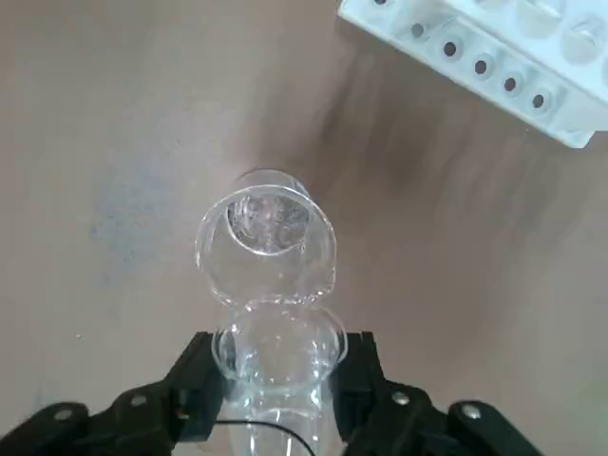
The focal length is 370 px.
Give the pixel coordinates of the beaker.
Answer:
(276, 350)

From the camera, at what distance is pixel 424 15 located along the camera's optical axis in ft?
0.834

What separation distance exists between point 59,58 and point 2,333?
230mm

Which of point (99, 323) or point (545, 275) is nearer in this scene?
point (99, 323)

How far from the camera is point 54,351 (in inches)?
12.45

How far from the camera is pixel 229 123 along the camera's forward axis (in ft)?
0.895

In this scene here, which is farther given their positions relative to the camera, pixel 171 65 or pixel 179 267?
pixel 179 267

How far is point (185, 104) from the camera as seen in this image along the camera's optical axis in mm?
266

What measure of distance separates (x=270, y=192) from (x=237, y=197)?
0.026 meters

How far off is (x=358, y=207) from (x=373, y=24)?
133mm

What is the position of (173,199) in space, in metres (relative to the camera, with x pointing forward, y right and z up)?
(0.286, -0.104, 0.026)

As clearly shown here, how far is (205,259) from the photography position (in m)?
0.299

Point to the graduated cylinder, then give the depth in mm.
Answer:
[265, 238], 294 mm

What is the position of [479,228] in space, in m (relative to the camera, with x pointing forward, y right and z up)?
(0.314, 0.148, 0.003)

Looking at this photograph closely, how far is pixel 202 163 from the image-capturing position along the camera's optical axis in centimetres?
28.0

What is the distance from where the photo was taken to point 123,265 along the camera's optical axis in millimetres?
298

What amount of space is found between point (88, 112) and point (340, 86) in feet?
0.602

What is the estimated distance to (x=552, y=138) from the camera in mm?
296
